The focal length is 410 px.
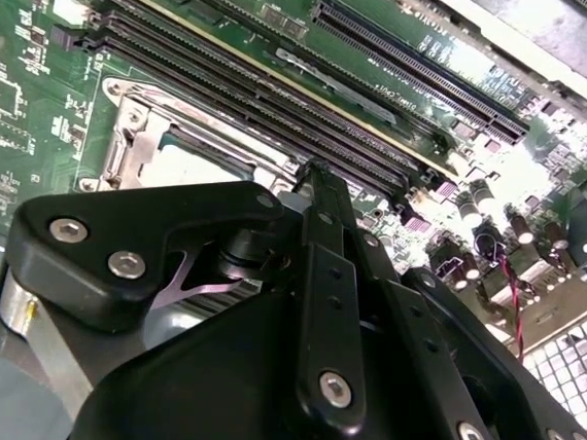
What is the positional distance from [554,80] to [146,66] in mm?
136

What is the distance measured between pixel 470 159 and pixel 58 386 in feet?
0.526

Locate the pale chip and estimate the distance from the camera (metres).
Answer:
(196, 162), 0.175 metres

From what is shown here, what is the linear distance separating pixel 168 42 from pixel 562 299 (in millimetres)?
195

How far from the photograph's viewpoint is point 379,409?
72mm

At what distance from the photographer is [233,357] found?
0.069 m

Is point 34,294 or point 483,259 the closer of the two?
point 34,294

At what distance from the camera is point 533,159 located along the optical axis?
16.7 cm

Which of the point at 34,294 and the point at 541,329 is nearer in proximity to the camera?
the point at 34,294

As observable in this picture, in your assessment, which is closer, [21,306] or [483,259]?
[21,306]

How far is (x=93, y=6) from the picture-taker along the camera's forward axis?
0.138 meters

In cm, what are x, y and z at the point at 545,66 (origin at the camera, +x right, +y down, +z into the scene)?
(5.0, -3.0, 7.9)

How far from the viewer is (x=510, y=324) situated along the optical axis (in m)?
0.194

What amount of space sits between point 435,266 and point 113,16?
0.173m

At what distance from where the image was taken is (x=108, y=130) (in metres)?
0.179

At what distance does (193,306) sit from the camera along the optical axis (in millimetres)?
243

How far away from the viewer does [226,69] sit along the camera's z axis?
154mm

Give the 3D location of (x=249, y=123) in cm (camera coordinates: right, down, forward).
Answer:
(-1.8, -3.9, 16.6)
